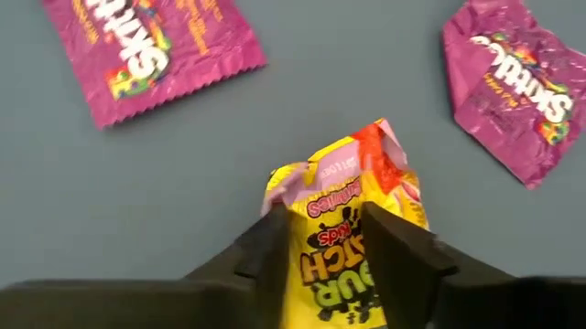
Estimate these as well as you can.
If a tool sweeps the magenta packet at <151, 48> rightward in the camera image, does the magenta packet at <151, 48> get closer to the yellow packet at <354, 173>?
Yes
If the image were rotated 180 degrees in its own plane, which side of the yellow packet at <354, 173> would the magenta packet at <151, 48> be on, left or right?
Right
